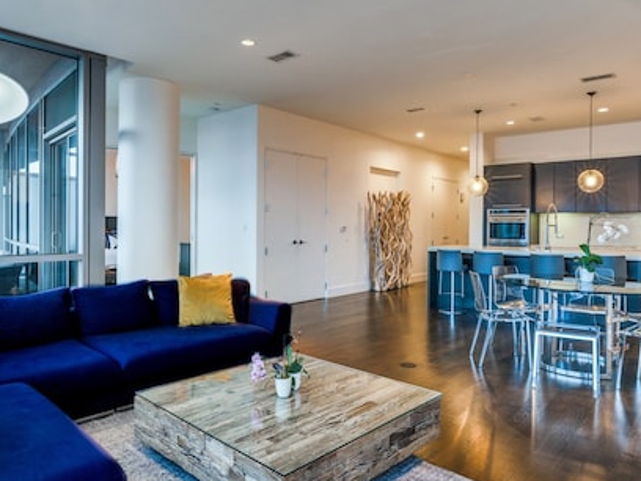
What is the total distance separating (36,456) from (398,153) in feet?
28.6

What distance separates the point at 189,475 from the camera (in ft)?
7.84

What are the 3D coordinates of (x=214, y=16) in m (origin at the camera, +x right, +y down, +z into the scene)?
(-0.90, -1.89, 3.94)

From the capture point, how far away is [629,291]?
366cm

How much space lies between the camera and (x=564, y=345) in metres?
4.99

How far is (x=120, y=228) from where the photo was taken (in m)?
5.41

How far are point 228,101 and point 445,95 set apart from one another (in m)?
2.99

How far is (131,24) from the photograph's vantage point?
408 cm

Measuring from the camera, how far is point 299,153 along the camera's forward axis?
7.49 meters

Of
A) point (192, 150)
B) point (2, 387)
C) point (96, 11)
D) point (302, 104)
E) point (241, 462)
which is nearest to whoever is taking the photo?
point (241, 462)

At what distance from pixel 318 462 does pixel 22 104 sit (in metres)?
2.27

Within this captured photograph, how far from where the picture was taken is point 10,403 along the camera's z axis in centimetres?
228

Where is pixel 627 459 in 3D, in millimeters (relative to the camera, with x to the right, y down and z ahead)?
(1666, 1189, 2611)

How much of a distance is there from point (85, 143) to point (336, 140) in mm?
4380

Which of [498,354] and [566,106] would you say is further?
[566,106]

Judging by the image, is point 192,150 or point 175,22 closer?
point 175,22

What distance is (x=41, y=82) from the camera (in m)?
4.79

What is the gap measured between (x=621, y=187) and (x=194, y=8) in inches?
277

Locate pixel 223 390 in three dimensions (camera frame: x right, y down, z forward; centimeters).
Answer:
(-55, 84, 266)

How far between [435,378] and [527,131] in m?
6.42

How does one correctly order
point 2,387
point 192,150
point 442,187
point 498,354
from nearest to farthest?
1. point 2,387
2. point 498,354
3. point 192,150
4. point 442,187

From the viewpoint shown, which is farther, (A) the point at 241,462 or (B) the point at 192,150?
(B) the point at 192,150

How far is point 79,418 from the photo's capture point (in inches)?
119
